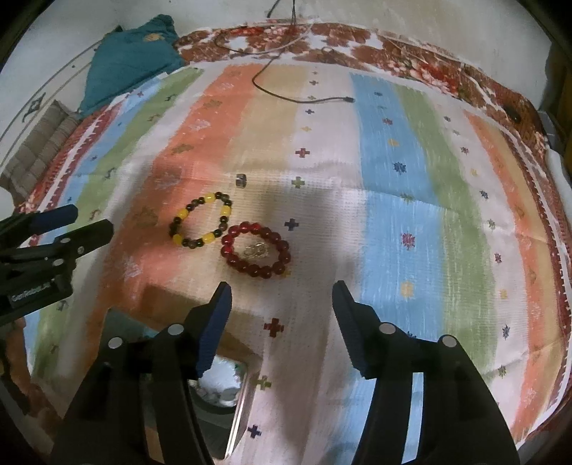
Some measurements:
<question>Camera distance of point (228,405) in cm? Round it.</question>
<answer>16 cm</answer>
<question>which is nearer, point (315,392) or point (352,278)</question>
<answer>point (315,392)</answer>
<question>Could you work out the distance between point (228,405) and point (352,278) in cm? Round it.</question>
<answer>18 cm</answer>
